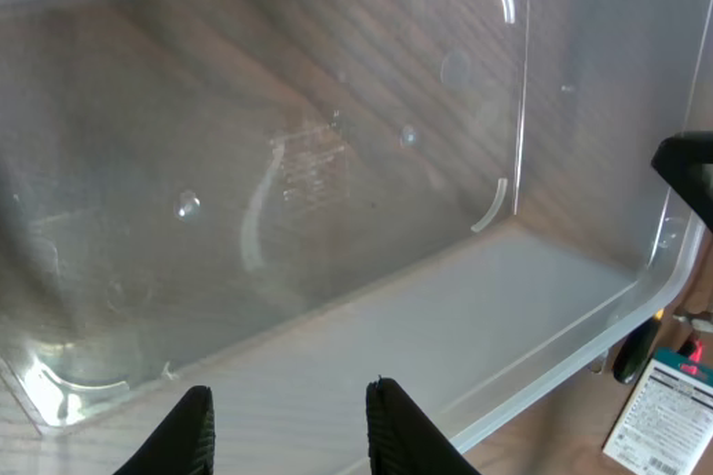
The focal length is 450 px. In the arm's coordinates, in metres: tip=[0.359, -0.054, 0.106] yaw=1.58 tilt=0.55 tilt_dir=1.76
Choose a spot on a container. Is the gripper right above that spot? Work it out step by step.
Container: at (270, 198)
Spot straight below the gripper: (164, 237)
Offset right in the picture ≈ 0.050 m
Offset up in the picture ≈ 0.011 m
Picture right, in the arm's axes = (cos(yaw), sin(yaw)) = (cos(1.58), sin(1.58)) = (-0.009, 1.000)
Picture up, in the arm's axes = (-sin(yaw), cos(yaw)) = (-1.000, -0.009)
Move = offset right × picture right + offset up × picture up = 0.050 × (-0.009, 1.000) + 0.011 × (-1.000, -0.009) = (-0.011, 0.050) m
New position = tip + move = (0.359, -0.054) + (-0.011, 0.050) = (0.348, -0.004) m
Length of the move = √((-0.011)² + 0.050²) = 0.051 m
Lined up (within 0.02 m)? 0.051 ≥ 0.02, so no
